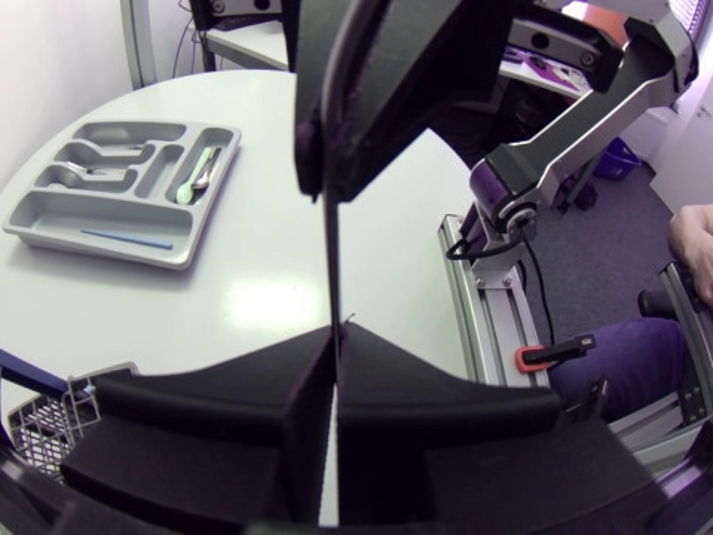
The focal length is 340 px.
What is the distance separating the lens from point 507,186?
31.0 centimetres

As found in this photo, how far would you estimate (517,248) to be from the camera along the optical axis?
35.5cm

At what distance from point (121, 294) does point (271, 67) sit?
790mm

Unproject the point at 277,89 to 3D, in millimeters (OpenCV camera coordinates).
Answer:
(-181, -401, 673)

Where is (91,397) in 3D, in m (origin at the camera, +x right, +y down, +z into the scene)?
(-0.199, 0.104, 0.183)

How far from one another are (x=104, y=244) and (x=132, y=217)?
7.8 cm

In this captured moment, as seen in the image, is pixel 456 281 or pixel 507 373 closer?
pixel 507 373

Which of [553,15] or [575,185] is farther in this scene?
[575,185]

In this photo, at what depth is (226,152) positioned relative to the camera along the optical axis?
0.47 metres

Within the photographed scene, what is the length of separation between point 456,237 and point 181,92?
69.1 cm

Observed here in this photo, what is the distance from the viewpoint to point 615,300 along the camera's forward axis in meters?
1.40

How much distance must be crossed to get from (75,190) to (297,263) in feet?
1.19

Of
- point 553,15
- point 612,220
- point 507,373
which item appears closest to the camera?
point 553,15

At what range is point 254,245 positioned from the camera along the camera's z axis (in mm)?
418

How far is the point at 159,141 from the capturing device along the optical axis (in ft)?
1.48

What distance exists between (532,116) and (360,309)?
181.2 centimetres

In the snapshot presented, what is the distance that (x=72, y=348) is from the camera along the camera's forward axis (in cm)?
29.0

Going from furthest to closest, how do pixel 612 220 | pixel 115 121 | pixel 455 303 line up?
pixel 612 220 → pixel 115 121 → pixel 455 303

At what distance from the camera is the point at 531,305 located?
130.8 cm

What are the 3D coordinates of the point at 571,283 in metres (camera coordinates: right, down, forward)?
(1.062, 0.096, 1.427)

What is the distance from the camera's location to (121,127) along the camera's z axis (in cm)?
47.3

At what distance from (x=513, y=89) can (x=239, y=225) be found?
6.185ft

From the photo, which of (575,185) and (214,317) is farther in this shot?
(575,185)
